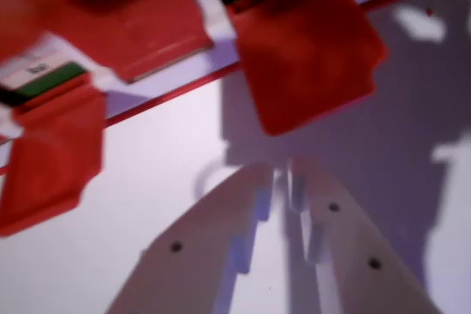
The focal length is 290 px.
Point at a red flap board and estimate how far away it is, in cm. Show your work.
Location: (309, 45)
Endpoints: (245, 74), (365, 16)
Size in pixels = √((365 − 245)² + (74 − 16)²) = 133 px
Actual size ≈ 2.8 cm
Distance = focal length × actual size ÷ size in pixels = 290 × 2.8 ÷ 133 = 6.1 cm
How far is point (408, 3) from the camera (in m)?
0.088
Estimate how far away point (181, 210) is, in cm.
11.5
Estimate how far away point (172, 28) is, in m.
0.068
